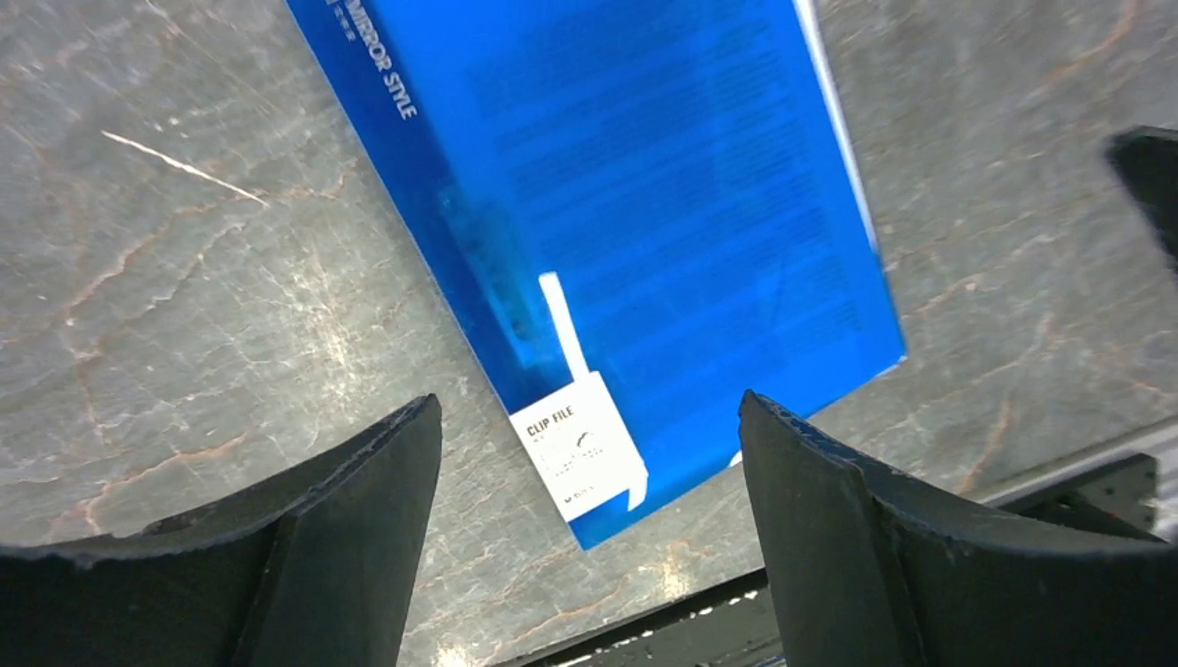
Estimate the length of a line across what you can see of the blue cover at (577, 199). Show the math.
Real span ≈ 23.9 cm
Endpoints: (435, 276), (819, 70)
Apparent span = √((819 − 435)² + (276 − 70)²) = 436 px
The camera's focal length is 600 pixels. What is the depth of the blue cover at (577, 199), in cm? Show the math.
Depth = focal length × real span / apparent span = 600 × 23.9 / 436 = 32.9 cm
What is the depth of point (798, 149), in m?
0.341
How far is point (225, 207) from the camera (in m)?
0.278
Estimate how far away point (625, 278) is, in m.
0.333
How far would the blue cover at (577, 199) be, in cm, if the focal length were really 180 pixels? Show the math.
Depth = focal length × real span / apparent span = 180 × 23.9 / 436 = 9.9 cm
